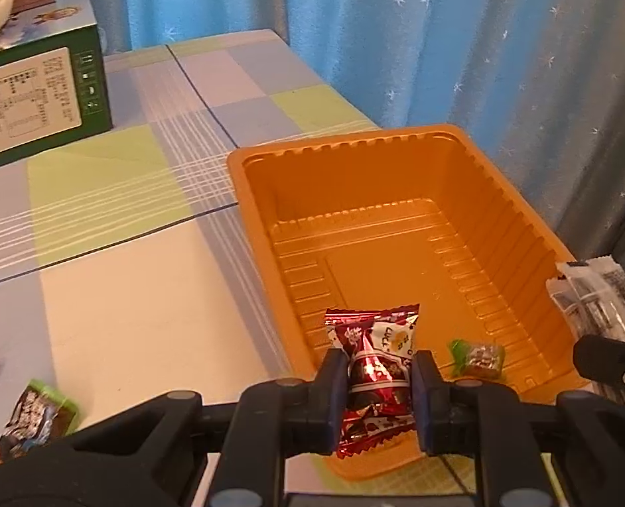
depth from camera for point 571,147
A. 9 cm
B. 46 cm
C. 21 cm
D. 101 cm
D

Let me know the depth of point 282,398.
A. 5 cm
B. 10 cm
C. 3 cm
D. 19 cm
B

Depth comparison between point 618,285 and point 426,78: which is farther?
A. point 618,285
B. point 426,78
B

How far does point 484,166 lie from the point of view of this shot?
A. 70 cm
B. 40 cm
B

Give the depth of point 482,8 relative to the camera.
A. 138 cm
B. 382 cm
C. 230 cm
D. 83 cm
D

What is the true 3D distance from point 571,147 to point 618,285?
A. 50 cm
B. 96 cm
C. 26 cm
B

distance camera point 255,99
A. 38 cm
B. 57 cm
B

